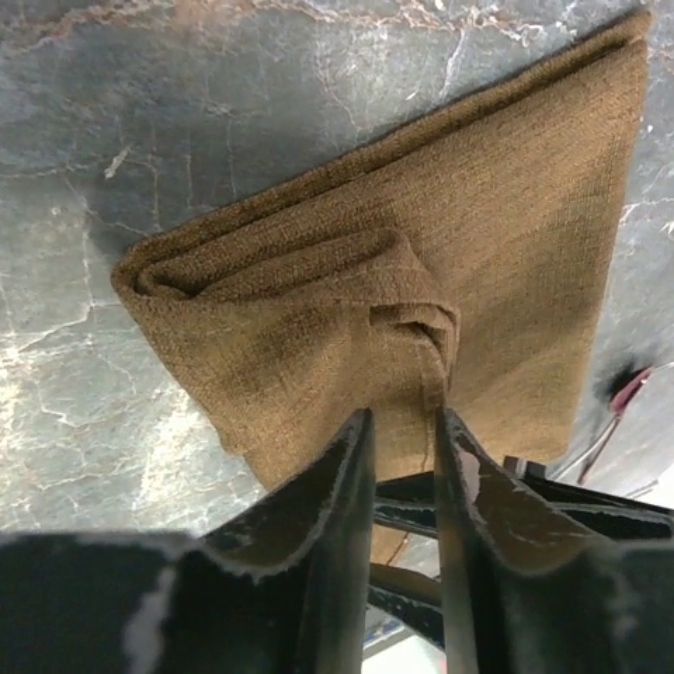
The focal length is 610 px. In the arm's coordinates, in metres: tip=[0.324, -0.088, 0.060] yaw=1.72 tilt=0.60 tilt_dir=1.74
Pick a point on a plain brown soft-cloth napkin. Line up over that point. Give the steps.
Plain brown soft-cloth napkin: pixel (385, 288)
Spot straight below the gripper: (334, 331)
Gap right in the image: about 0.016 m
Gap up in the image: about 0.008 m
Image right, in the arm's axes = (cos(yaw), sin(yaw)) = (cos(1.72), sin(1.72)) = (-0.149, 0.989)
Image up, in the arm's axes = (-sin(yaw), cos(yaw)) = (-0.989, -0.149)
Move = gap right * image right + gap up * image up = 0.016 * (-0.149, 0.989) + 0.008 * (-0.989, -0.149) = (-0.010, 0.015) m
Goal = tip + move = (0.324, -0.088) + (-0.010, 0.015) = (0.314, -0.073) m
Distance to move = sqrt((-0.010)^2 + 0.015^2) = 0.018 m
Lined up to begin with (within 0.02 m)? 0.018 < 0.02, so yes
